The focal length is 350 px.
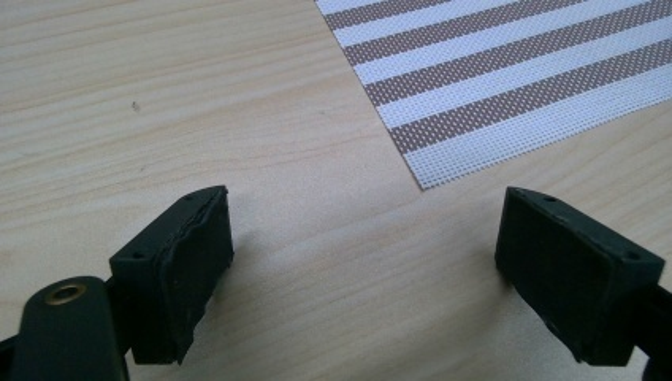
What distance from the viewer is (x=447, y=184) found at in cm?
11.5

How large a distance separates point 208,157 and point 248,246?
3.7 centimetres

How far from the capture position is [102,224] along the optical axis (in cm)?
10.9

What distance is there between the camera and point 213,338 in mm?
94

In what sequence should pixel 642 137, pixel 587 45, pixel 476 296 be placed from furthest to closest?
pixel 587 45, pixel 642 137, pixel 476 296

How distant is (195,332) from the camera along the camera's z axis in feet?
0.307

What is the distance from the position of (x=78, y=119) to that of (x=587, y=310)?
16.5 cm

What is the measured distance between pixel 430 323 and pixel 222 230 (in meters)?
0.061

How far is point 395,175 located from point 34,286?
4.52 inches

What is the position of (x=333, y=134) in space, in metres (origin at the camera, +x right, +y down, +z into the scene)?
(-0.001, -0.020, 0.125)

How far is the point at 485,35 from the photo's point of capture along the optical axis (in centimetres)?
14.9

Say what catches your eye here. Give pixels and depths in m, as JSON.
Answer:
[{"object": "bare counter", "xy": [159, 102], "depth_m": 0.132}]

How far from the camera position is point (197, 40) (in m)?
0.148

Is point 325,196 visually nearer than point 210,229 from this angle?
No

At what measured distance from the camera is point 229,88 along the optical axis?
0.444 feet

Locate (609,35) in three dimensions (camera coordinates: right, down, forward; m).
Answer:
(0.120, -0.068, 0.150)

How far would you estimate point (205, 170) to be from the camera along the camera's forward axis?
4.64 inches

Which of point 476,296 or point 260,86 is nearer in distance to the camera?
point 476,296
